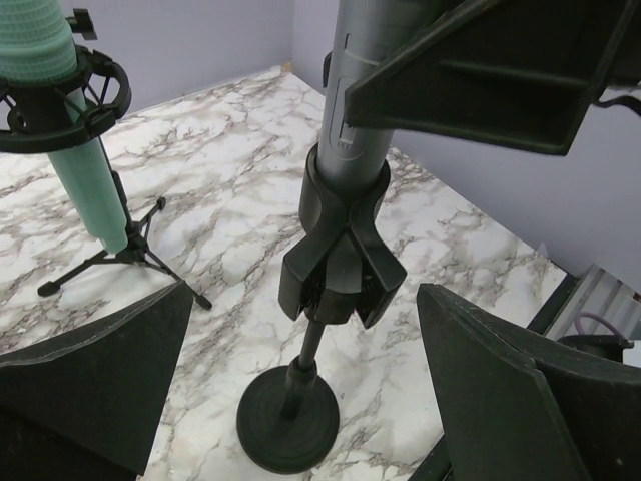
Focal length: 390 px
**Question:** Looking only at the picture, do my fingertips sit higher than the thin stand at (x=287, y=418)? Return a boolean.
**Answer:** True

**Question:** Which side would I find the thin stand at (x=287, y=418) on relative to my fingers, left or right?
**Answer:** Left

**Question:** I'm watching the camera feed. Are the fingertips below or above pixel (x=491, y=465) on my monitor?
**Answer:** Above

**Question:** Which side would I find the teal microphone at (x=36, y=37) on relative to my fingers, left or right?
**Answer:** Left

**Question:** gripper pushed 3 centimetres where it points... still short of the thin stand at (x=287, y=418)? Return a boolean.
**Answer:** True

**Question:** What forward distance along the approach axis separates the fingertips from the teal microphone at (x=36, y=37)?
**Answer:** ~4.9 inches

